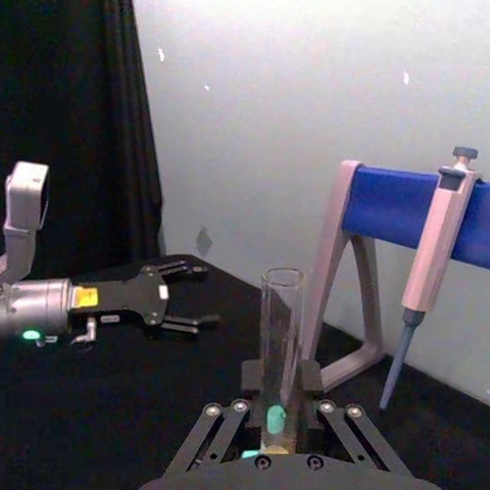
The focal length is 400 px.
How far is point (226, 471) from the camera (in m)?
0.098
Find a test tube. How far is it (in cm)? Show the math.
Pixel: (283, 298)
Endpoints: (261, 360), (298, 361)
Apparent size = √((298 - 261)² + (361 - 360)²) = 37 px
Actual size ≈ 1.3 cm
Distance from the camera = focal length × actual size / apparent size = 400 × 1.3 / 37 = 14.1 cm
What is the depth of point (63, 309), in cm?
39.0
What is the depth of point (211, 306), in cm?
70.6
